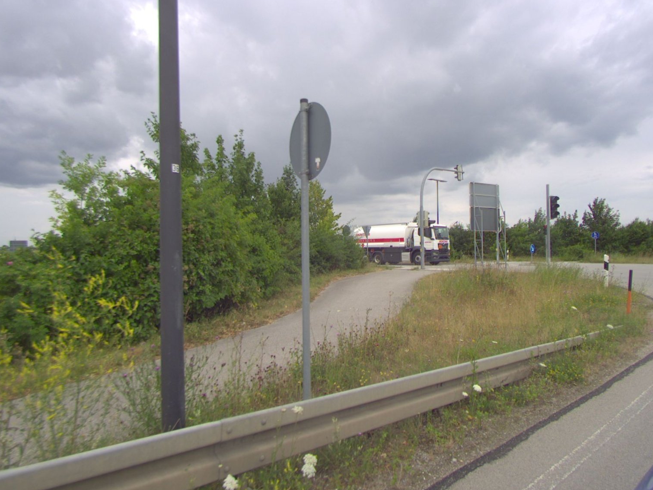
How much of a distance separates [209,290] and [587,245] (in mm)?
46515

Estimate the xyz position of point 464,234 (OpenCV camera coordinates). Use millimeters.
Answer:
(15168, -1103, 46891)

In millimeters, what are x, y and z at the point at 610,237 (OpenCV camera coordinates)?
(30292, -782, 45324)

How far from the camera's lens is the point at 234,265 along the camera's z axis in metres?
9.07

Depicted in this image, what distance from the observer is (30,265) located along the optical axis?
605 centimetres

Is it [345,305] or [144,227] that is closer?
[144,227]

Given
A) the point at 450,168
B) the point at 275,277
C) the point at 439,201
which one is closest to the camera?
the point at 275,277

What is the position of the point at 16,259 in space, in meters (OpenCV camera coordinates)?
(-4.34, 0.20, 6.07)

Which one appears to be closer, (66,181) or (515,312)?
(66,181)

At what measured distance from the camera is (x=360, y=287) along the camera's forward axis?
1513 cm

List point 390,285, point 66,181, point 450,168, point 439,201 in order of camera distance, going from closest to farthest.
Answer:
1. point 66,181
2. point 390,285
3. point 450,168
4. point 439,201

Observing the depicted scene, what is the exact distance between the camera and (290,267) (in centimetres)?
1650

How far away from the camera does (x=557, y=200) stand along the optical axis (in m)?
17.6

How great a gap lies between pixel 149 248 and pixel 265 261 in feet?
17.0

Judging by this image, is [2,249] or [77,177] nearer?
[2,249]

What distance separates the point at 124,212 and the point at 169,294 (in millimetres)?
1559

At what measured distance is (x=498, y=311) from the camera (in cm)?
790

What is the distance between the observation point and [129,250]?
6.89 metres

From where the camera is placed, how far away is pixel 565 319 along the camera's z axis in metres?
7.95

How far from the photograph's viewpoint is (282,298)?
11.7 m

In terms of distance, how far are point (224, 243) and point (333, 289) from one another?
6327 millimetres

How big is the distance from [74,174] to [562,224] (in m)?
49.4

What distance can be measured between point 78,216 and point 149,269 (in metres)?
1.55
